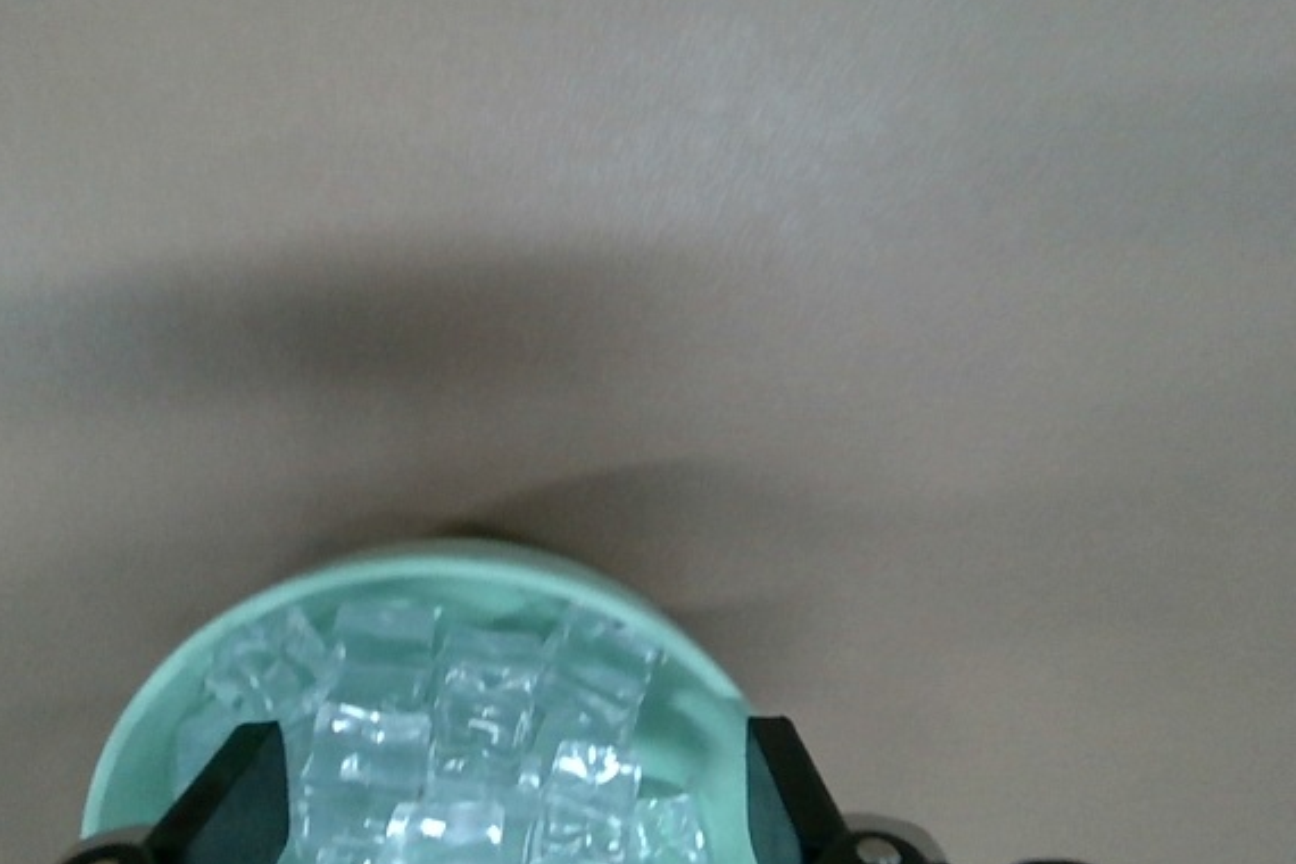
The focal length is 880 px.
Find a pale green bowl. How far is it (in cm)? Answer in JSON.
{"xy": [692, 721], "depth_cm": 19.1}
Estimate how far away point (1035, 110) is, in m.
0.19
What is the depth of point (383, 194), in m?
0.19
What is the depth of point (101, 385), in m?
0.20
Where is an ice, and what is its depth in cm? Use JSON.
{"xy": [667, 835], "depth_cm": 19.5}
